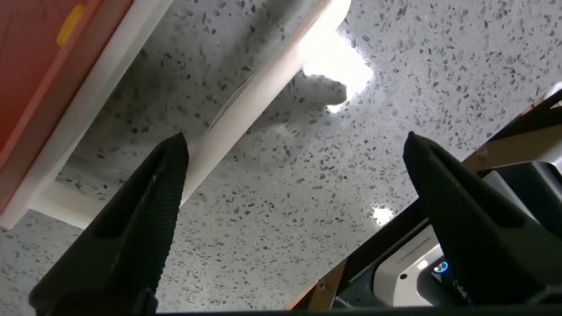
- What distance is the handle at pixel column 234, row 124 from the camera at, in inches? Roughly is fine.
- 4in
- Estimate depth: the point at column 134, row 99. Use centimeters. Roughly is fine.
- 14cm
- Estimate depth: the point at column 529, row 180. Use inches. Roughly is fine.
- 10in
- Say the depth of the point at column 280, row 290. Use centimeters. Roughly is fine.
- 22cm
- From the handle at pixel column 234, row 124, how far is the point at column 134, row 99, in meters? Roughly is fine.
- 0.06m
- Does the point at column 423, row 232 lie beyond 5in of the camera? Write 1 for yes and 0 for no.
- 1
